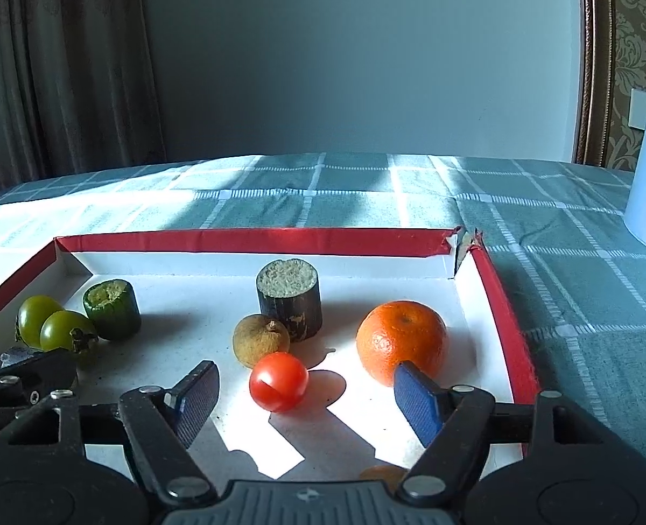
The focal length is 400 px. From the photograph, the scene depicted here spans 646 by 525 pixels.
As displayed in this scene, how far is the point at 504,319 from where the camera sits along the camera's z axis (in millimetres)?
183

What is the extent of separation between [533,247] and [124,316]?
305 millimetres

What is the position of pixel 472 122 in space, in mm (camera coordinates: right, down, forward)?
(370, -345, 908)

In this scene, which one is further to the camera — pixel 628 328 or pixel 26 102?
pixel 26 102

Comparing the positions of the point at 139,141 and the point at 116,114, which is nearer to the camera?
the point at 116,114

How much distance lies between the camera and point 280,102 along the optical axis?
3.462 feet

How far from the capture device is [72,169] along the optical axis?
88.7 centimetres

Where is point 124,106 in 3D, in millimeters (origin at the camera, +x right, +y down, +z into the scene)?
(-620, -495, 1094)

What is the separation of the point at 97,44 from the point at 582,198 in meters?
1.221

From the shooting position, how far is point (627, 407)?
156mm

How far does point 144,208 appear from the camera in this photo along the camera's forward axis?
40.6cm

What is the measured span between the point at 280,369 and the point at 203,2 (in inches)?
45.97

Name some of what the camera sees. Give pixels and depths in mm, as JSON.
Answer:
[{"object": "red cherry tomato", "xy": [279, 381], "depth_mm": 169}, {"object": "checked tablecloth", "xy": [607, 316], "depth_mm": 219}, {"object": "red-rimmed white tray", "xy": [256, 239], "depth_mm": 268}, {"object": "brown round fruit", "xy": [261, 338], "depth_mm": 190}, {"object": "dark cylinder", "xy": [289, 299], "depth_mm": 200}]

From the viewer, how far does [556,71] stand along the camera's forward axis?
756mm

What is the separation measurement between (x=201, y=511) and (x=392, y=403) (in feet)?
0.471

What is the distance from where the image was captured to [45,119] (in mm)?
804

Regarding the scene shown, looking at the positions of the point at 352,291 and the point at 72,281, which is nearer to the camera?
the point at 352,291

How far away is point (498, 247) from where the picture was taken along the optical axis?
0.994ft
